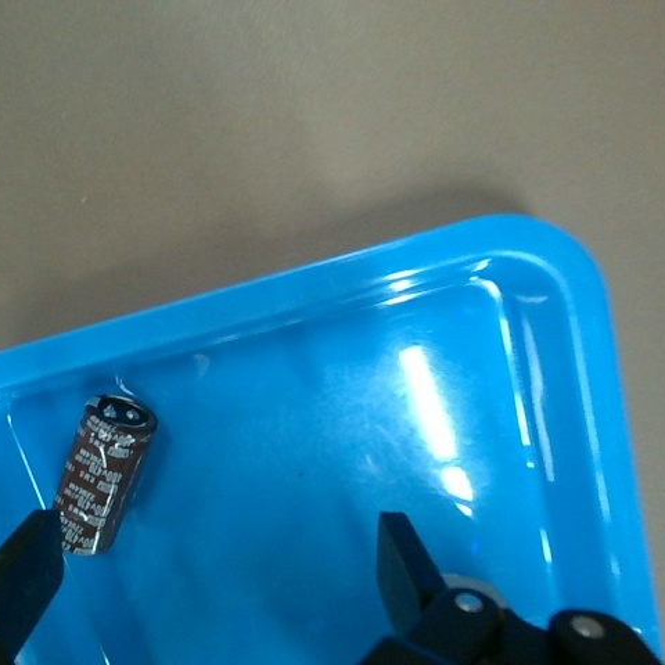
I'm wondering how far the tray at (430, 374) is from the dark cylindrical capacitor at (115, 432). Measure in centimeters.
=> 13 cm
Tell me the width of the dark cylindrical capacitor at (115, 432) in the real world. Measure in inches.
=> 1 in
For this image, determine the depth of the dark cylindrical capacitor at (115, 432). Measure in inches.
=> 8 in
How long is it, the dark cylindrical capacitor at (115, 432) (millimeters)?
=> 66 mm
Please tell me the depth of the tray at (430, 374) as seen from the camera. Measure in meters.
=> 0.22 m
